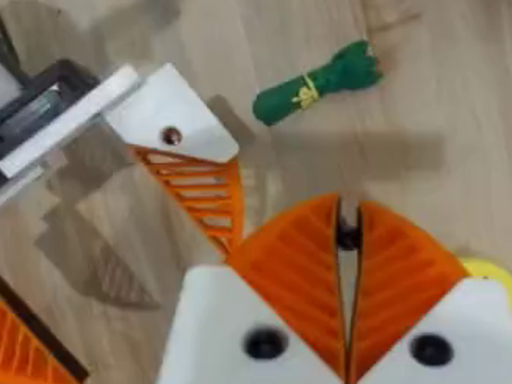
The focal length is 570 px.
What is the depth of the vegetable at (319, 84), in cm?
42.6
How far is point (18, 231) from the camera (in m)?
0.43
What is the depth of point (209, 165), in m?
0.28
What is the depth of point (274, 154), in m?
0.45
